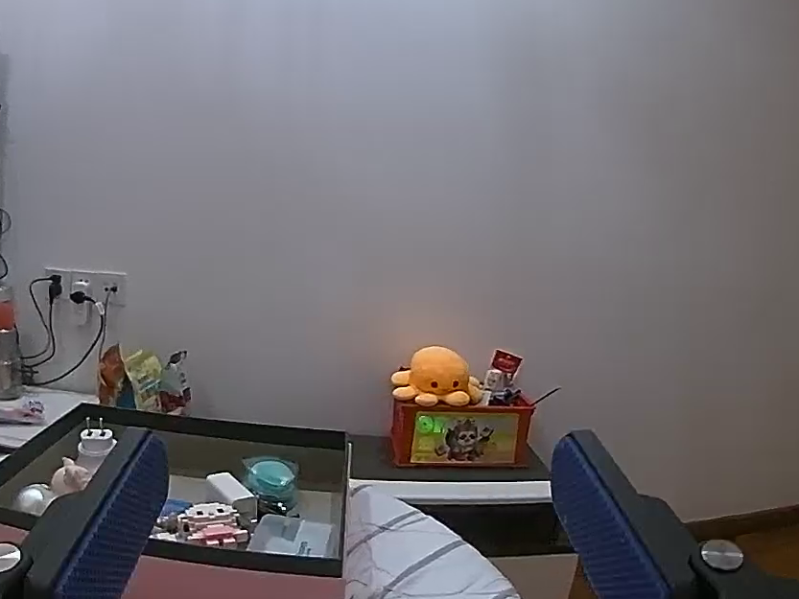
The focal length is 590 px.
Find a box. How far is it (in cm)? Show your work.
Pixel: (428, 433)
Opposite edges: (390, 431), (528, 431)
Size in the image = 528 - 390 = 138 px
Physical size: about 33.3 cm
Depth = focal length * physical size / size in the image = 590 * 33.3 / 138 = 142.4 cm
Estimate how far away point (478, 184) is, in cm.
150.9
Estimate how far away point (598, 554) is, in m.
0.09
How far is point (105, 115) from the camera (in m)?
1.45
